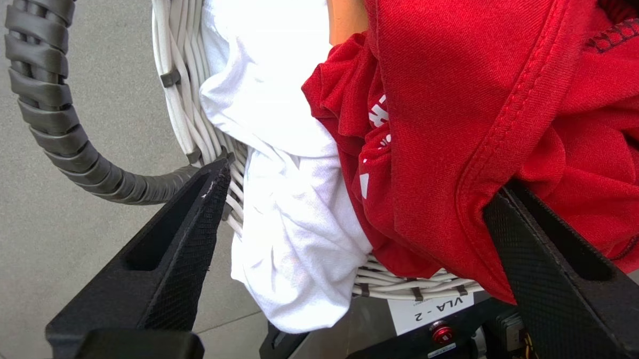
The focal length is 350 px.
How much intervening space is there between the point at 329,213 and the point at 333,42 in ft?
0.304

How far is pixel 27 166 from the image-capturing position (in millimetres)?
465

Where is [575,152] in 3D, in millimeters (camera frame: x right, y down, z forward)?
(83, -9, 110)

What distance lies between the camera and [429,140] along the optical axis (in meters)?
0.118

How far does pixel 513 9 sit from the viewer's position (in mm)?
94

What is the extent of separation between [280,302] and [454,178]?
6.02 inches

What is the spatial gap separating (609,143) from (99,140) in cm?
54.0

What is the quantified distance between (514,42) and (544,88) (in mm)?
15

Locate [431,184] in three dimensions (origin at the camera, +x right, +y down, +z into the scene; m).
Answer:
(0.039, 0.002, 0.121)

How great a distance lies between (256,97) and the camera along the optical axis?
0.601ft

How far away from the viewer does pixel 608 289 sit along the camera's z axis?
7.4cm

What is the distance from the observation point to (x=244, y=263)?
223 millimetres

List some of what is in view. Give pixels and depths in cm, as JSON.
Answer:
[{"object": "white garment", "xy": [292, 221], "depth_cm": 20.6}]

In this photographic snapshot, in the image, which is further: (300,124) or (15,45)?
(300,124)

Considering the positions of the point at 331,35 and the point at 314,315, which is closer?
the point at 331,35

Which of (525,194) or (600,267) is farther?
(525,194)

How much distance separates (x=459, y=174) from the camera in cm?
11.4

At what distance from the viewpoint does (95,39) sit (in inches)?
16.70
